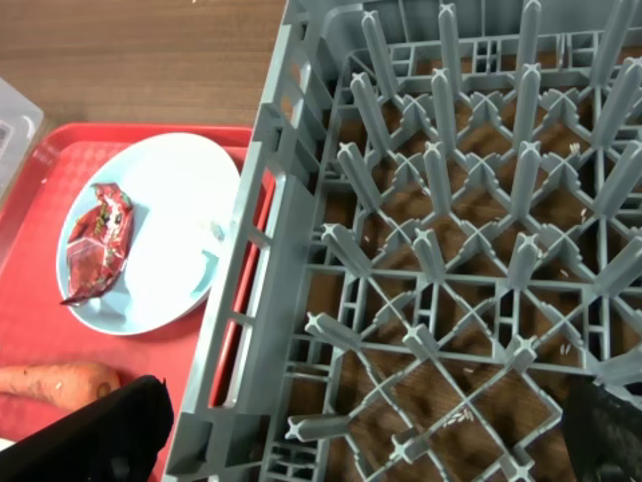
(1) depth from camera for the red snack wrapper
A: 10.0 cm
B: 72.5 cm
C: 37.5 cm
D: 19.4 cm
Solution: C
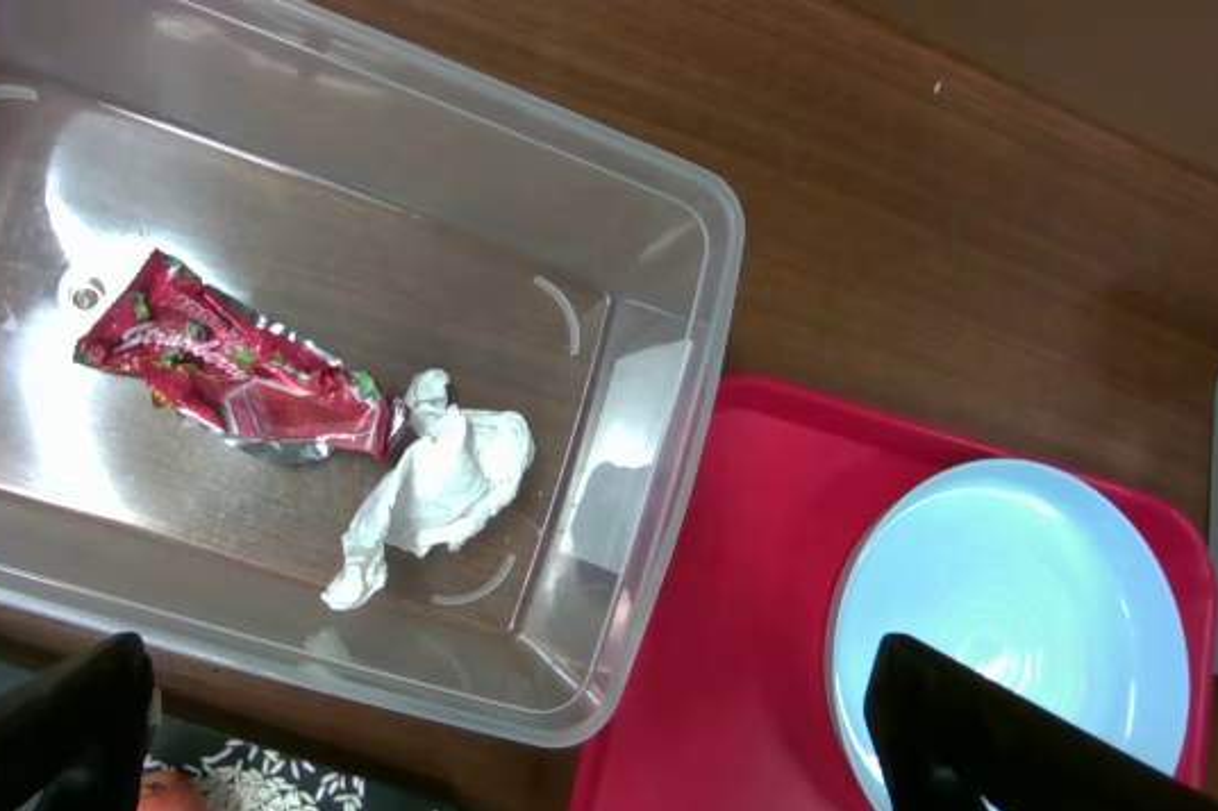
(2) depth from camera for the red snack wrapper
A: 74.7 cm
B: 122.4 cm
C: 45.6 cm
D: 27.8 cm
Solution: D
